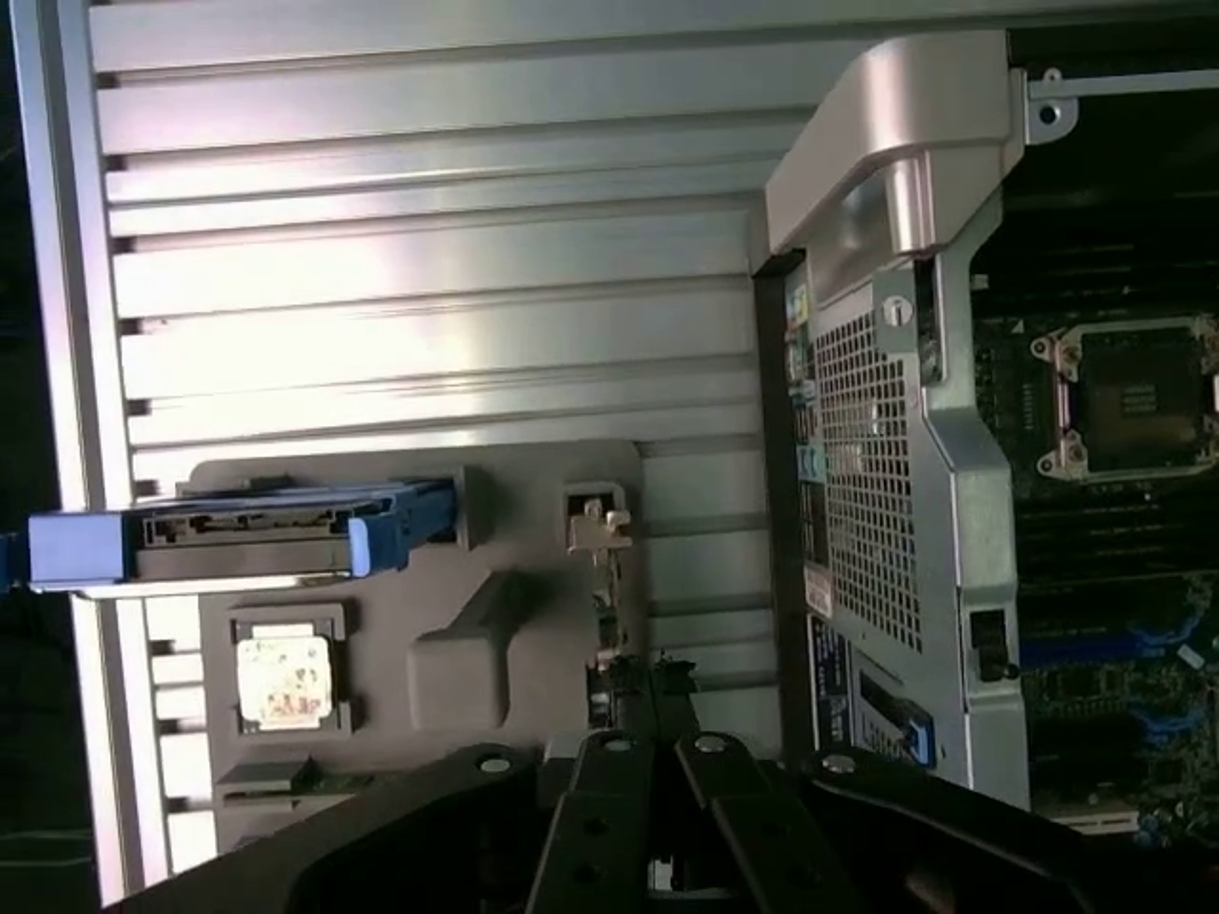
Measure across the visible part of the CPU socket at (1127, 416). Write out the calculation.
Physical size ≈ 7.5 cm
Opposite edges: (1123, 321), (1131, 477)
Size in the image = √((1131 - 1123)² + (477 - 321)²) = 156 px
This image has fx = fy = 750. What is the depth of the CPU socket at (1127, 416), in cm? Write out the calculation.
Distance from the camera = focal length × physical size / size in the image = 750 × 7.5 / 156 = 36.1 cm
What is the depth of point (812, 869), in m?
0.075
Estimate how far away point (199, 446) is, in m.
0.373
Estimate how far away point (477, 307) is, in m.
0.371
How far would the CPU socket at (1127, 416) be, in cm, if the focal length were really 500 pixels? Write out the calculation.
Distance from the camera = focal length × physical size / size in the image = 500 × 7.5 / 156 = 24.0 cm
